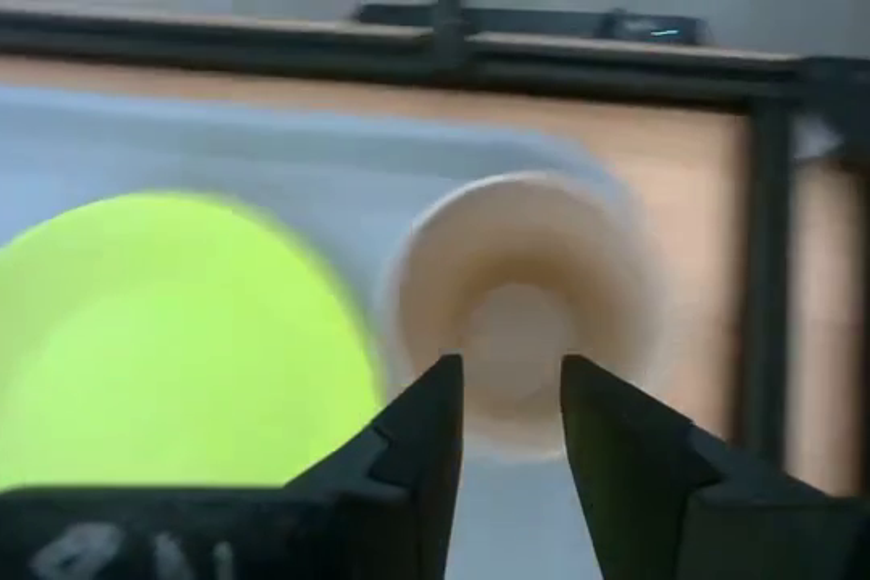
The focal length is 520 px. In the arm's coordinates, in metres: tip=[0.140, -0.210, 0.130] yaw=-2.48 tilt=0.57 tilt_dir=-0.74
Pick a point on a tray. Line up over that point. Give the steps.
Tray: pixel (53, 150)
Where the gripper would land: (514, 386)
Gap right in the picture ≈ -0.229 m
Gap up in the picture ≈ 0.115 m
Picture right, in the arm's axes = (cos(yaw), sin(yaw)) = (cos(-2.48), sin(-2.48)) = (-0.789, -0.614)
Picture up, in the arm's axes = (-sin(yaw), cos(yaw)) = (0.614, -0.789)
Move = gap right × picture right + gap up × picture up = -0.229 × (-0.789, -0.614) + 0.115 × (0.614, -0.789) = (0.251, 0.050) m
New position = tip + move = (0.140, -0.210) + (0.251, 0.050) = (0.391, -0.160) m
Distance to move = √(0.251² + 0.050²) = 0.256 m
Lined up before moving (within 0.02 m)? 0.256 ≥ 0.02, so no
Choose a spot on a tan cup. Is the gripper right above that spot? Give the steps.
Tan cup: pixel (508, 250)
Where the gripper would land: (514, 386)
Gap right in the picture ≈ -0.001 m
Gap up in the picture ≈ 0.057 m
Picture right, in the arm's axes = (cos(yaw), sin(yaw)) = (cos(-2.48), sin(-2.48)) = (-0.789, -0.614)
Picture up, in the arm's axes = (-sin(yaw), cos(yaw)) = (0.614, -0.789)
Move = gap right × picture right + gap up × picture up = -0.001 × (-0.789, -0.614) + 0.057 × (0.614, -0.789) = (0.036, -0.044) m
New position = tip + move = (0.140, -0.210) + (0.036, -0.044) = (0.176, -0.254) m
Distance to move = √(0.036² + (-0.044)²) = 0.057 m
Lined up (within 0.02 m)? 0.057 ≥ 0.02, so no
